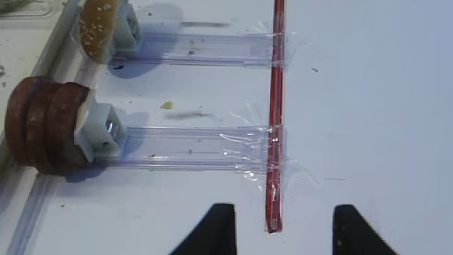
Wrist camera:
Left or right: where is the patties seen at [40, 137] relative to the jaws?
left
What forward advance puts the fingertips level with the red strip seen at [277, 52]? A rough figure will do. Spell it out.
two hundred ninety-eight millimetres
How far ahead, along the approach direction, is the patties seen at [40, 137] from the gripper fingers? A rough figure will do. Spell it out.
one hundred fifty-six millimetres
How far do I need to slide sideways to line up with the red strip seen at [277, 52]? A rough figure will do. Spell it out.
left: five millimetres
